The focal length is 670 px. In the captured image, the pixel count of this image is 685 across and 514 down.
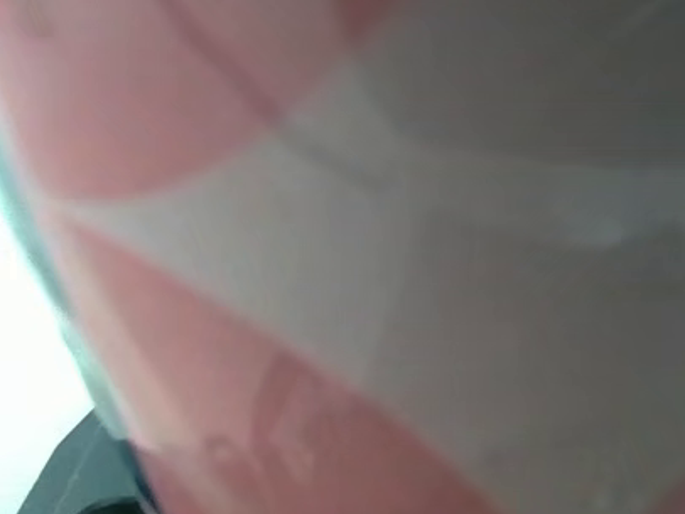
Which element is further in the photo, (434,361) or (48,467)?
(48,467)

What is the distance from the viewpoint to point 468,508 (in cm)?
5.3

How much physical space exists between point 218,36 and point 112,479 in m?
0.044

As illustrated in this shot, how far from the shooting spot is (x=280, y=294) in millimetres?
51

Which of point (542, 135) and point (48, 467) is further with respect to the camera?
point (48, 467)

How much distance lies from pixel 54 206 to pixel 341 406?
0.100 ft

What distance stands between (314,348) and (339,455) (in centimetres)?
1.0

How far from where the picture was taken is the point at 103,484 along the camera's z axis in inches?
2.58

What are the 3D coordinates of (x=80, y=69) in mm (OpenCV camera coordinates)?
(-20, -14, 53)

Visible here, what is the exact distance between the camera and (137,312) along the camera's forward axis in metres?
0.057

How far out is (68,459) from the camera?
2.77 inches

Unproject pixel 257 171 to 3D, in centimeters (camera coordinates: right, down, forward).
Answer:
(-0.6, -0.6, 4.9)

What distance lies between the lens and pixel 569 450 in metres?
0.051

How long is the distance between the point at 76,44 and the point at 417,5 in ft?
0.085

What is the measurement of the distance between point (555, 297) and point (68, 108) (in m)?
0.040

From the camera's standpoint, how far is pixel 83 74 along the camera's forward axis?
53mm

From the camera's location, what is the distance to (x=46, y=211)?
6.1cm

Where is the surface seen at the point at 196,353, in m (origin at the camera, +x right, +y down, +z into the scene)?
(-0.012, 0.008, 0.056)

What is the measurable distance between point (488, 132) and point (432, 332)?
0.015 meters

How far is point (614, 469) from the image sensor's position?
0.052 m
